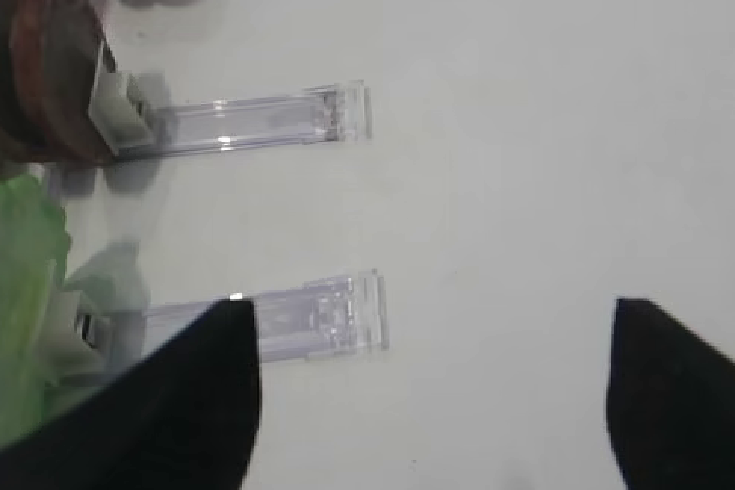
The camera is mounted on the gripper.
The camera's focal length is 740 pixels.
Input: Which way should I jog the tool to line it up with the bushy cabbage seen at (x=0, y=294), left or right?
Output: Left, that's it.
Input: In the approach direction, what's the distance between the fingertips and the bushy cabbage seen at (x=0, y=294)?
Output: Roughly 140 millimeters ahead of the tips.
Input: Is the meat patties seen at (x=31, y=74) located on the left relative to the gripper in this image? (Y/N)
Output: Y
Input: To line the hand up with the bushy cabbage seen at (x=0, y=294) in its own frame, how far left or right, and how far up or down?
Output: It's 160 millimeters left and 68 millimeters down.
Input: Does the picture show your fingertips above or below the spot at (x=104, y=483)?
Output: The fingertips appear above the spot at (x=104, y=483) in the picture.
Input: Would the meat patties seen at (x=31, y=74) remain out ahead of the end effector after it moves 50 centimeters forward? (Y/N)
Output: N
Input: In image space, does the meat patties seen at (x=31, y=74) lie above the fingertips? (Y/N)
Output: Y.
